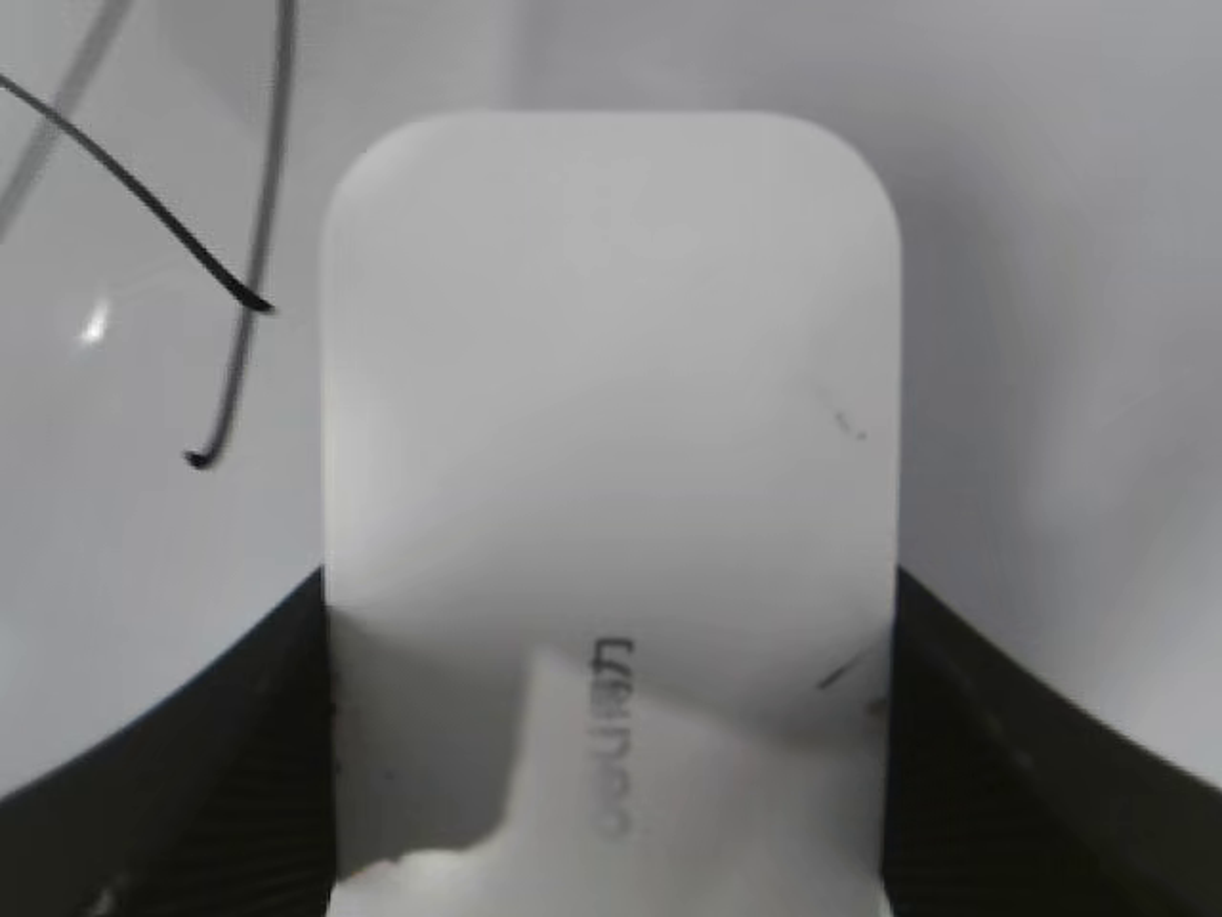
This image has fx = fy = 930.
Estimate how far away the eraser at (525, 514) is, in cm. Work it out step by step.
Real size ~ 6.0 cm
Edges: (325, 514), (896, 514)
Size in the image = 896 - 325 = 571 px
Depth = focal length * real size / size in the image = 930 * 6.0 / 571 = 9.8 cm
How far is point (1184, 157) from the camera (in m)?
0.152
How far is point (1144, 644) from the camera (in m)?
0.167
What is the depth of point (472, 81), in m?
0.163
